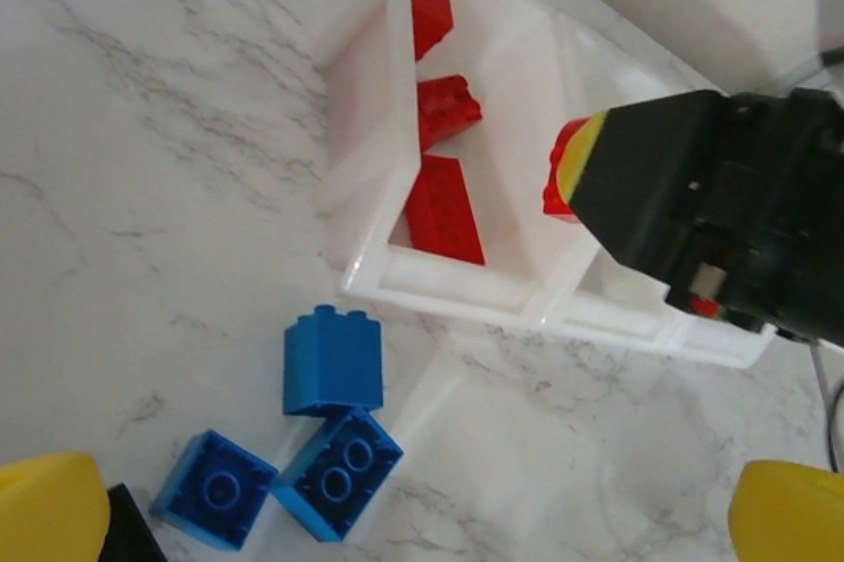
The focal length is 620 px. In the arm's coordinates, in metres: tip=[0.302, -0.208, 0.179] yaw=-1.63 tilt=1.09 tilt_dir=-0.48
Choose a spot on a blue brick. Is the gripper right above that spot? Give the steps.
Blue brick: pixel (213, 492)
Where the gripper would land: (143, 528)
Gap right in the image ≈ 0.023 m
Gap up in the image ≈ 0.013 m
Image right, in the arm's axes = (cos(yaw), sin(yaw)) = (cos(-1.63), sin(-1.63)) = (-0.059, -0.998)
Image up, in the arm's axes = (-sin(yaw), cos(yaw)) = (0.998, -0.059)
Move = gap right × image right + gap up × image up = 0.023 × (-0.059, -0.998) + 0.013 × (0.998, -0.059) = (0.012, -0.024) m
Target = tip + move = (0.302, -0.208) + (0.012, -0.024) = (0.314, -0.232) m
Length of the move = √(0.012² + (-0.024)²) = 0.027 m
Lined up (within 0.02 m)? 0.027 ≥ 0.02, so no
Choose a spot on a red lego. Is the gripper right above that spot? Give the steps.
Red lego: pixel (439, 215)
Where the gripper would land: (143, 528)
Gap right in the image ≈ 0.119 m
Gap up in the image ≈ 0.161 m
Image right, in the arm's axes = (cos(yaw), sin(yaw)) = (cos(-1.63), sin(-1.63)) = (-0.059, -0.998)
Image up, in the arm's axes = (-sin(yaw), cos(yaw)) = (0.998, -0.059)
Move = gap right × image right + gap up × image up = 0.119 × (-0.059, -0.998) + 0.161 × (0.998, -0.059) = (0.154, -0.128) m
Target = tip + move = (0.302, -0.208) + (0.154, -0.128) = (0.456, -0.336) m
Length of the move = √(0.154² + (-0.128)²) = 0.200 m
Lined up (within 0.02 m)? 0.200 ≥ 0.02, so no
